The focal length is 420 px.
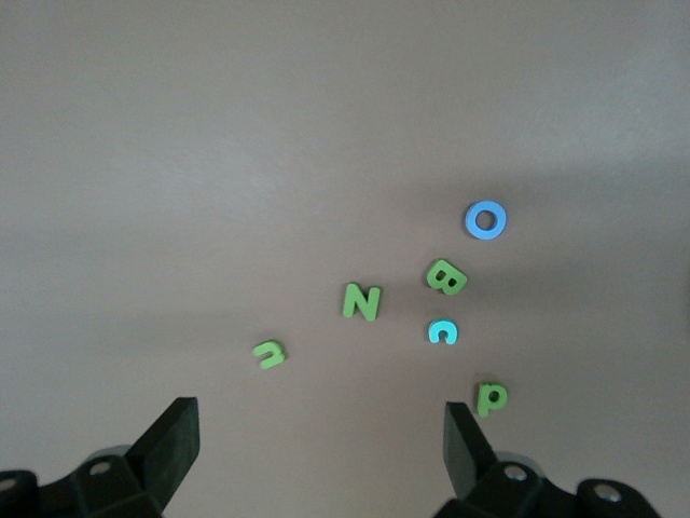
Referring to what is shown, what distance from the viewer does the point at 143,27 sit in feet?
1.182

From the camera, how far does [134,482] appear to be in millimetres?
99

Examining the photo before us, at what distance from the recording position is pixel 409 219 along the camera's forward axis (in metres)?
0.377

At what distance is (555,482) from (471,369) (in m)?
0.150

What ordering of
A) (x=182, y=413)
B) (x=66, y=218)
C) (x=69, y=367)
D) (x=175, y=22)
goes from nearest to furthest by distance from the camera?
(x=182, y=413) → (x=175, y=22) → (x=66, y=218) → (x=69, y=367)

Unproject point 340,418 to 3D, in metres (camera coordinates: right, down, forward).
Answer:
(-0.008, 0.155, 0.418)

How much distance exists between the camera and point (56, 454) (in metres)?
0.449

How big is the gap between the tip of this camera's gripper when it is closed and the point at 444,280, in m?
0.240

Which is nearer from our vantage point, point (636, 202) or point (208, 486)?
point (636, 202)

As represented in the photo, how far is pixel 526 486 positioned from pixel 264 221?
0.324 m

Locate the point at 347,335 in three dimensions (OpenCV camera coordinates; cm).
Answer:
(-0.1, 6.8, 40.1)

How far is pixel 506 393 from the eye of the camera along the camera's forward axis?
1.286 ft

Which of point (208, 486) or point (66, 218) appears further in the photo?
point (208, 486)

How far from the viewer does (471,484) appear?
115 millimetres

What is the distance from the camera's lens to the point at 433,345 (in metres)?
0.398

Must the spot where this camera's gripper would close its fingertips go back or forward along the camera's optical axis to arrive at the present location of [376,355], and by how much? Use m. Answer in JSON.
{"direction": "forward", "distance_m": 0.239}

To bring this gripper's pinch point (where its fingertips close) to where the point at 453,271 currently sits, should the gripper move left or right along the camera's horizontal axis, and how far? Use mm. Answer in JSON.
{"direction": "right", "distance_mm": 104}

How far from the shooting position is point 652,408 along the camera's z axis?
1.296 feet

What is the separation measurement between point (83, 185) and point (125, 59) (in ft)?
0.396

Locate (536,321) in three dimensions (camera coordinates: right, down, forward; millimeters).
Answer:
(175, 53, 387)

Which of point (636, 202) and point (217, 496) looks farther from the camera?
point (217, 496)

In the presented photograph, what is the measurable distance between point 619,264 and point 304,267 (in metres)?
0.285

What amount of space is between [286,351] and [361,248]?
12.5cm

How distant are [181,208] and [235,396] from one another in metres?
0.193

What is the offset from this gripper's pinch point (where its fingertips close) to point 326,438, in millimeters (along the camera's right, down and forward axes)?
(-12, 116, 259)

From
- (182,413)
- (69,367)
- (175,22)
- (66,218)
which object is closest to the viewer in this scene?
(182,413)

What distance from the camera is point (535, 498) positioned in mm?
97
